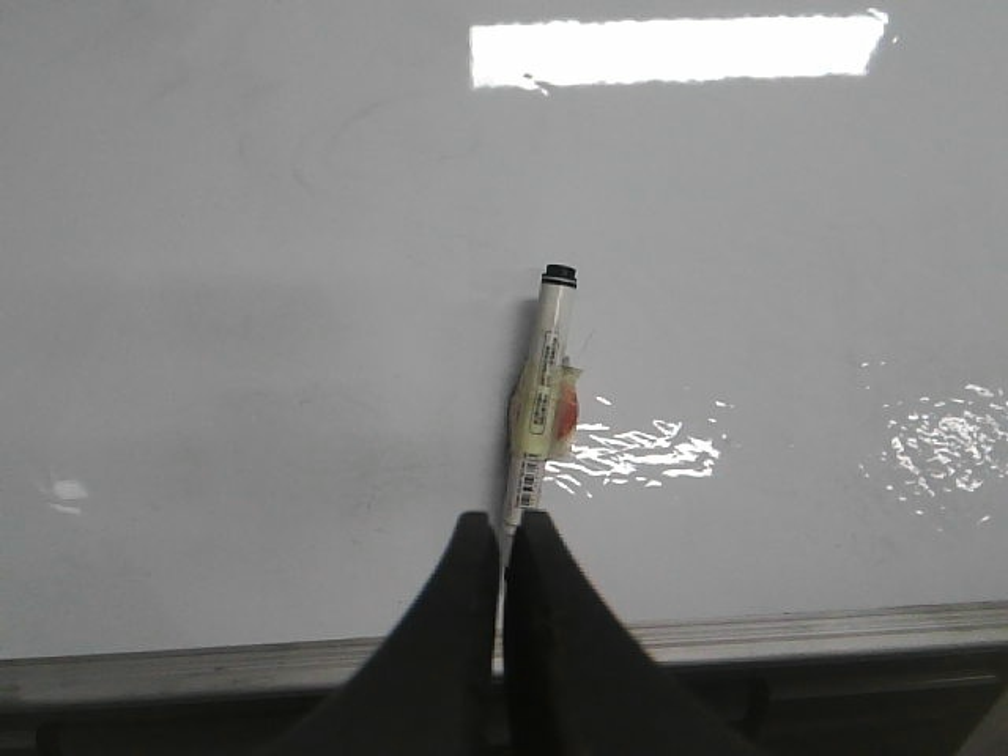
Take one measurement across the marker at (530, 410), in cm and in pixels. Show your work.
Actual size ≈ 2.1 cm
Edge pixels: (510, 408), (556, 414)
Apparent size = √((556 − 510)² + (414 − 408)²) = 46 px
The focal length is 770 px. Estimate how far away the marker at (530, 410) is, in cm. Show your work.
Distance = focal length × actual size ÷ apparent size = 770 × 2.1 ÷ 46 = 35.2 cm
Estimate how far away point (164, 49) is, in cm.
34.0
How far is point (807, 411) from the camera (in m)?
0.360
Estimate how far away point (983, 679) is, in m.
0.470
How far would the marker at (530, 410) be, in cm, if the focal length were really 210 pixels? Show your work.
Distance = focal length × actual size ÷ apparent size = 210 × 2.1 ÷ 46 = 9.6 cm
